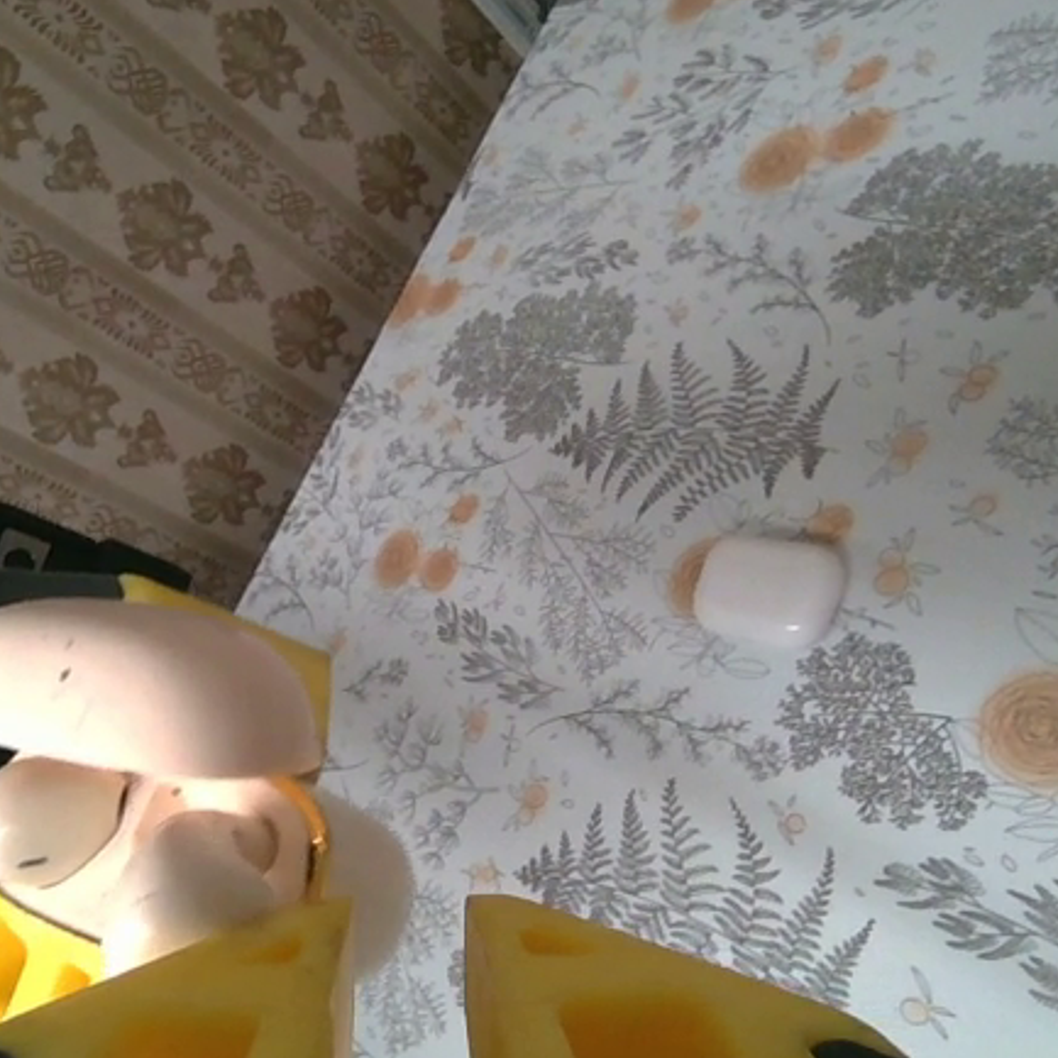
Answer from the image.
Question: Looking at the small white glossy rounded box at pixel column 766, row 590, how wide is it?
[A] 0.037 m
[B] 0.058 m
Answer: B

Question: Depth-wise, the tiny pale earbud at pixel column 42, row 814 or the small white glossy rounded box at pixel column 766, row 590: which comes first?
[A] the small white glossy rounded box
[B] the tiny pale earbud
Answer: B

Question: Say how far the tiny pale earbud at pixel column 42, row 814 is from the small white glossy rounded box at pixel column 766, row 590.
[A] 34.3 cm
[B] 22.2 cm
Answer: A

